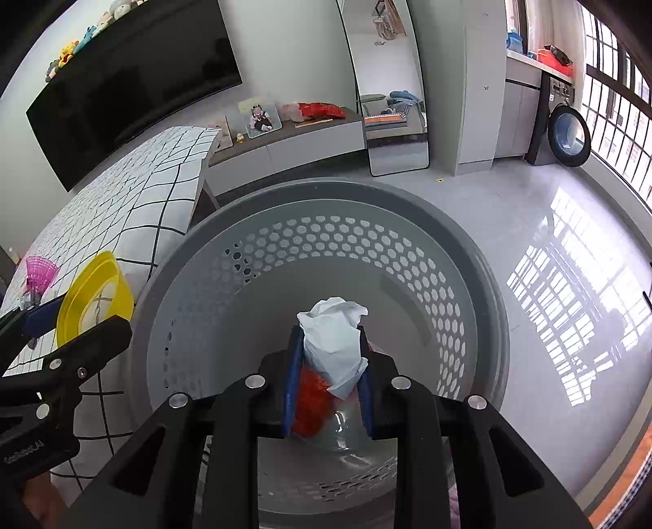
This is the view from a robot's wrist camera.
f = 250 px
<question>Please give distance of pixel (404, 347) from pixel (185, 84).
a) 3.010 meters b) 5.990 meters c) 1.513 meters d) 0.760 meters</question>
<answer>c</answer>
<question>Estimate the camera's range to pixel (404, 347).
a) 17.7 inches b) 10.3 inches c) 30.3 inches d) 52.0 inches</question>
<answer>b</answer>
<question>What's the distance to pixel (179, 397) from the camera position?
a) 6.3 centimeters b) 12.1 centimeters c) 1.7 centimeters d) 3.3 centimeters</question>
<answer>a</answer>
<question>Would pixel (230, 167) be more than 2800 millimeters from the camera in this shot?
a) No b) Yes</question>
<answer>a</answer>
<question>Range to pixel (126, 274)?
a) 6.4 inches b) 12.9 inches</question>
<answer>a</answer>
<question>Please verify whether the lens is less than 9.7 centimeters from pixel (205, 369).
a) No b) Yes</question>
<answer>a</answer>
